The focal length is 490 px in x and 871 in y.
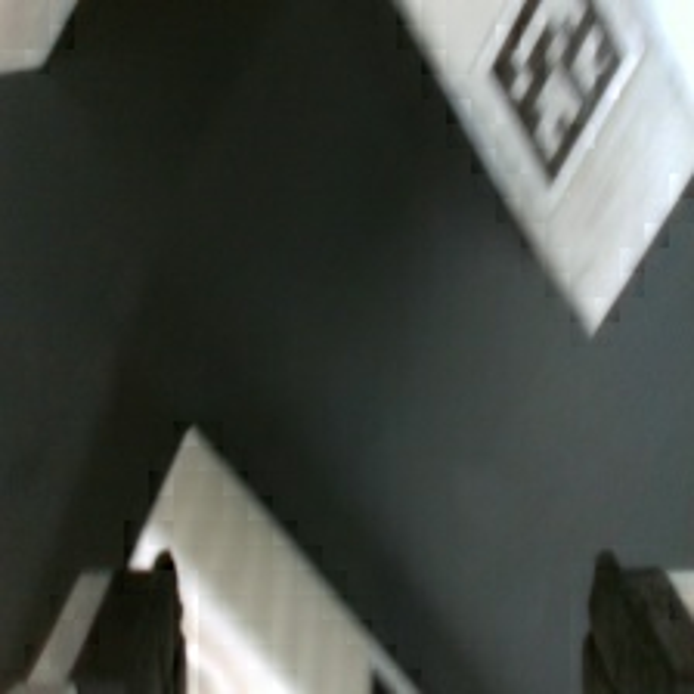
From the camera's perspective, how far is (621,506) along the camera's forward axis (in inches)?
6.10

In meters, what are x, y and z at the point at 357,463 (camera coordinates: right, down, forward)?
(0.002, 0.021, 0.153)

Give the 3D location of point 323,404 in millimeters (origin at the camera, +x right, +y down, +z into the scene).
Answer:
(-9, 11, 149)

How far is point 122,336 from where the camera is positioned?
0.15m

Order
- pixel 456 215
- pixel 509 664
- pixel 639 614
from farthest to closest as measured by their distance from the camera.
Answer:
pixel 509 664 → pixel 456 215 → pixel 639 614

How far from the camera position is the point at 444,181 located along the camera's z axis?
136 millimetres

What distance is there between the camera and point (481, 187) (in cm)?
13.6

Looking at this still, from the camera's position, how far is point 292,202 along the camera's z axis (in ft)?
0.45

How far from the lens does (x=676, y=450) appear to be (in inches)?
5.95

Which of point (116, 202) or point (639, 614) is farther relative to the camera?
point (116, 202)

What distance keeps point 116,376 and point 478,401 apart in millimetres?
110

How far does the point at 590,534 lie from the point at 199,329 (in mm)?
127

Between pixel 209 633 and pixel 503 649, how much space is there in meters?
0.10

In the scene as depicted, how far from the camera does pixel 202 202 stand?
0.14 metres

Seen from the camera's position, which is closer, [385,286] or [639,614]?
[639,614]

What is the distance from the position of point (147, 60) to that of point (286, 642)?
9.7 cm

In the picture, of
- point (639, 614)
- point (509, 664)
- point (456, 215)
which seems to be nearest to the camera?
point (639, 614)

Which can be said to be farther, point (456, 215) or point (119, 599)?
point (456, 215)

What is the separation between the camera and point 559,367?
0.15m

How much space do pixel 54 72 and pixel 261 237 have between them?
60 mm

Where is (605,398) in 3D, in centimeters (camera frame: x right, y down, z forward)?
(7.6, 1.0, 14.8)

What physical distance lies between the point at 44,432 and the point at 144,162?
5.9cm

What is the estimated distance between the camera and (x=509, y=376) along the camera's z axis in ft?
0.48
